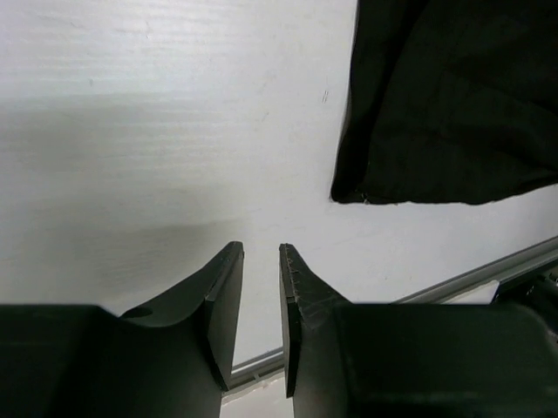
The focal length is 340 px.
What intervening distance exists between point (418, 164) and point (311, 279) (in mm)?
171

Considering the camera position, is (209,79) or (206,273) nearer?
(206,273)

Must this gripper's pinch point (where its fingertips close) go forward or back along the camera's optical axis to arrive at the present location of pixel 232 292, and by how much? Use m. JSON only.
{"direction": "back", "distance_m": 0.020}

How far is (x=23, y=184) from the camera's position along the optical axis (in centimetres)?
14.6

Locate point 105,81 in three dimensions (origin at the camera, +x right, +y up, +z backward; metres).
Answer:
(-0.071, 0.055, -0.144)

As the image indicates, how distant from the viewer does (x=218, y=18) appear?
0.154 meters

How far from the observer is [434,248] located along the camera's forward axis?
33.7cm

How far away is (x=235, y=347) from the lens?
26.1 cm

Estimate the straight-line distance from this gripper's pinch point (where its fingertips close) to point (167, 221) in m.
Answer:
0.065

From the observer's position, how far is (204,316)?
0.082 metres

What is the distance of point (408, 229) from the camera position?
300mm

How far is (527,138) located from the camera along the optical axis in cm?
28.0

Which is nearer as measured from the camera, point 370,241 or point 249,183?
point 249,183

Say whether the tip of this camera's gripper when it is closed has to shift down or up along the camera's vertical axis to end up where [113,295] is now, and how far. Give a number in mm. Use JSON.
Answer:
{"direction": "down", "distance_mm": 30}

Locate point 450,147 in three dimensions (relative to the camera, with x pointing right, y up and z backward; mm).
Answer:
(129, 47, -246)

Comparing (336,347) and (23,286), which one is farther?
(23,286)

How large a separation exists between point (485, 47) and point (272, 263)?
198 millimetres

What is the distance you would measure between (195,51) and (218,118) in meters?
0.033

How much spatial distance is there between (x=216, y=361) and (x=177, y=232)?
10.8 centimetres

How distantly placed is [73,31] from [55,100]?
0.092 feet

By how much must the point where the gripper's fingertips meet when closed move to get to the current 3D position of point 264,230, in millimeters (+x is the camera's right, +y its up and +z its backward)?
(0, 5, -73)

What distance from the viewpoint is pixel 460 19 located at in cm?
20.1

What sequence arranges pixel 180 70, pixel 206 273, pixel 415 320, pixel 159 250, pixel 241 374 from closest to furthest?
pixel 415 320, pixel 206 273, pixel 180 70, pixel 159 250, pixel 241 374

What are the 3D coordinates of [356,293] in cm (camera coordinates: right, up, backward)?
(7.5, -7.2, -30.6)

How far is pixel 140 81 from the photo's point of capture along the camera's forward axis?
0.492ft

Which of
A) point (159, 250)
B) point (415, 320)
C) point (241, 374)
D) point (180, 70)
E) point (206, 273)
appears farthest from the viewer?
point (241, 374)

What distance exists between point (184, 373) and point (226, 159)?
0.135m
